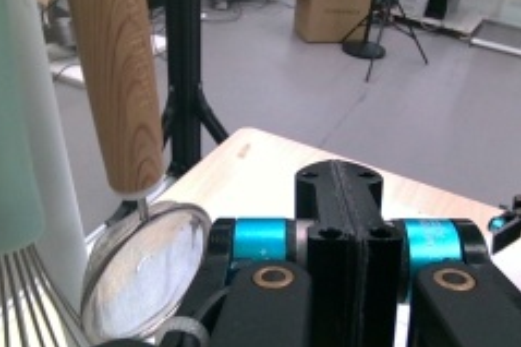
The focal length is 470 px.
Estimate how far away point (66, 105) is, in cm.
204.0
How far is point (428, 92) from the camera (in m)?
2.56
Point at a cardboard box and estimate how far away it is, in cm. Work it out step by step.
Position in the image: (334, 3)
Opposite edges: (294, 6), (368, 10)
Size in pixels = sqrt((368 - 294)**2 + (10 - 6)**2) = 74 px
Real size ~ 46.5 cm
Distance from the camera = focal length * real size / size in pixels = 470 * 46.5 / 74 = 295.3 cm
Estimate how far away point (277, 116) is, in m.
2.16
